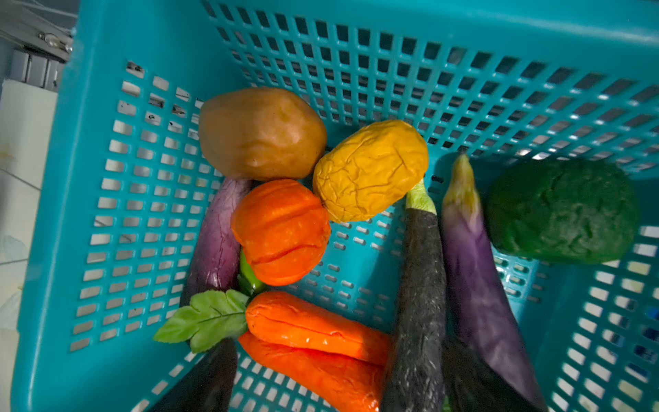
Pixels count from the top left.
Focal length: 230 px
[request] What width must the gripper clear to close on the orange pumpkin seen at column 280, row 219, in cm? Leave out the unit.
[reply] 5.5
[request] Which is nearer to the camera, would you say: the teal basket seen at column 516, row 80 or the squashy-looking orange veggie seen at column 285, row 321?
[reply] teal basket
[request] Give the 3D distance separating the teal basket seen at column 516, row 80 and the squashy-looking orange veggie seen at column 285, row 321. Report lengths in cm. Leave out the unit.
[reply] 19.3
